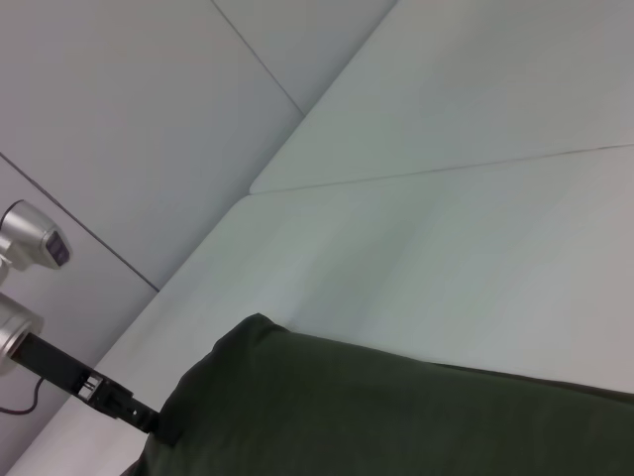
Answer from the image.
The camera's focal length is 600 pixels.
Q: How far does the camera sit from the point at [616, 408]?
A: 301 mm
Q: How far does the camera sit from the point at [304, 205]?
A: 767 mm
Q: How far does the camera sit from the point at [343, 245]?
A: 630 mm
Q: How far does the camera sit from the point at [425, 132]?
A: 693 mm
